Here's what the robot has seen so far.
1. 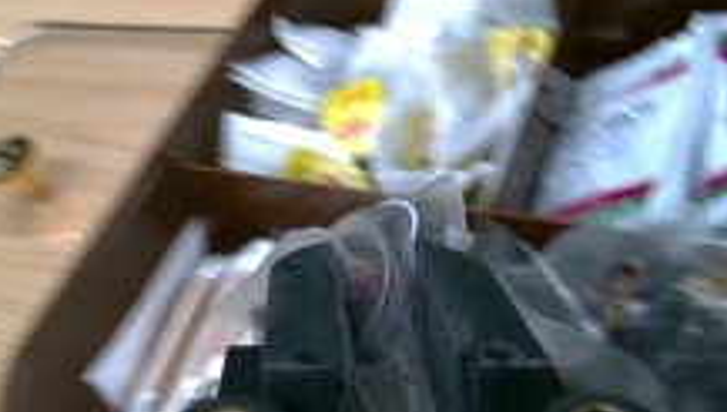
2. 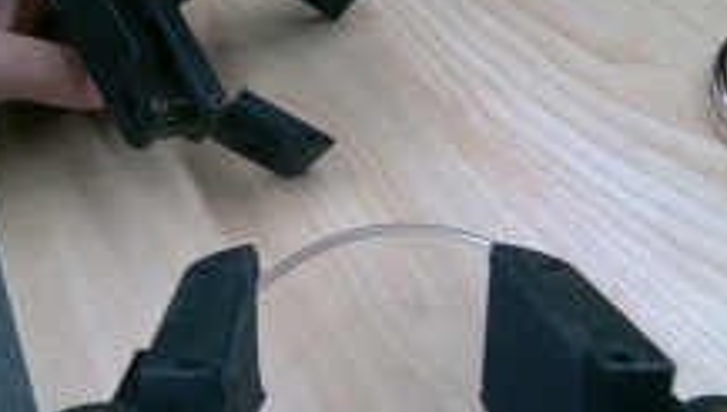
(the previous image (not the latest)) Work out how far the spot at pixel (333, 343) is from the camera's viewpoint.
7.8cm
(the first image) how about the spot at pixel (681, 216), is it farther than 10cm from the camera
yes
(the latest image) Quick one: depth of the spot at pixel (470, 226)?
25.3cm
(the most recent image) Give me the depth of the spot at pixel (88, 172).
29.9cm
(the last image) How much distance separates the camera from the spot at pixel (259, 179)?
28.3cm
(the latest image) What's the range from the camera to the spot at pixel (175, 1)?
25.4cm
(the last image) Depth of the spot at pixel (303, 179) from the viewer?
28.0cm
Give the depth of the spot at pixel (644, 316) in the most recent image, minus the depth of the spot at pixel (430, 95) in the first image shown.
-4.2cm
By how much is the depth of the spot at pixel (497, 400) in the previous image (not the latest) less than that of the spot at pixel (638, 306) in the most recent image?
15.0cm
